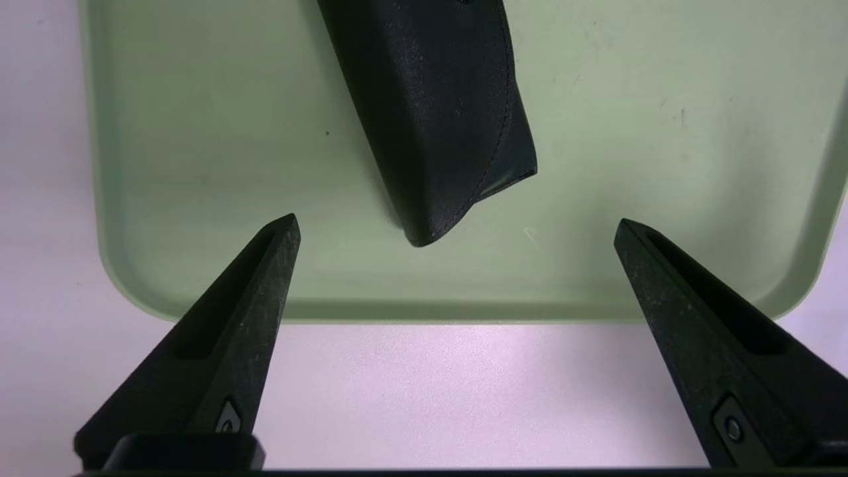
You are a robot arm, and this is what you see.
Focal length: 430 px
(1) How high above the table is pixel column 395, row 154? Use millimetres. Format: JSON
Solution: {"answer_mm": 38}
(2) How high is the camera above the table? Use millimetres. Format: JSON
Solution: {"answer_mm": 202}
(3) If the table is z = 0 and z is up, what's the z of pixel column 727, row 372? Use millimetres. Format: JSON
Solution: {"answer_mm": 148}
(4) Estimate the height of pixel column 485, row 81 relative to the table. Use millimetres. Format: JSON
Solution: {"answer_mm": 37}
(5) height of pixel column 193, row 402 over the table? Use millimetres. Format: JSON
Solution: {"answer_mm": 138}
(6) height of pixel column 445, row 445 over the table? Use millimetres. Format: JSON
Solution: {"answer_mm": 0}
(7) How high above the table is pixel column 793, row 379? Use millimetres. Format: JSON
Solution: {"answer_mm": 156}
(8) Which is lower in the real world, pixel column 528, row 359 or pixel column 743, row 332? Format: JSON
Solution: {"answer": "pixel column 528, row 359"}
